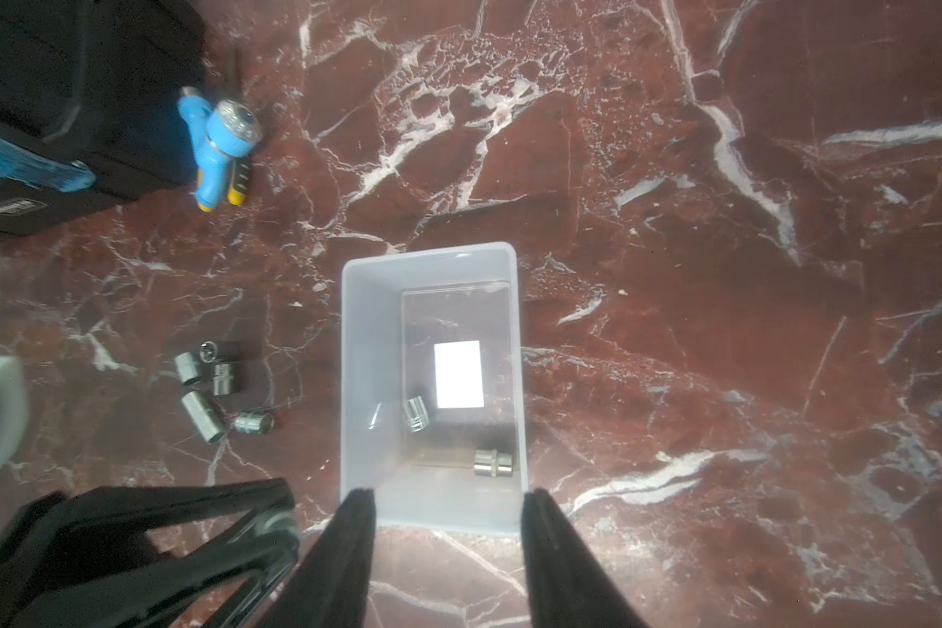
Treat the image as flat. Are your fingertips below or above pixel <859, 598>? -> In the image, the fingertips are above pixel <859, 598>.
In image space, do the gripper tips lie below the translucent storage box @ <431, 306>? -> Yes.
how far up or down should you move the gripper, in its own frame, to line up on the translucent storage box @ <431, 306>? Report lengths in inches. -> The gripper should go 1.8 inches down.
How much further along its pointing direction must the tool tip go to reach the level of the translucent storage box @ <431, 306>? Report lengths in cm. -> Looks like 19.2 centimeters.
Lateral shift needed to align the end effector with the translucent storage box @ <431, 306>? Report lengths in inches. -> Something like 0.5 inches to the left.
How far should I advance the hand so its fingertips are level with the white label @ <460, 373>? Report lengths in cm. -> The white label @ <460, 373> is 15.9 centimeters ahead.
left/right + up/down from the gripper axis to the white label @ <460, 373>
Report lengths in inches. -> You'd move 0.4 inches to the right and 3.2 inches down.
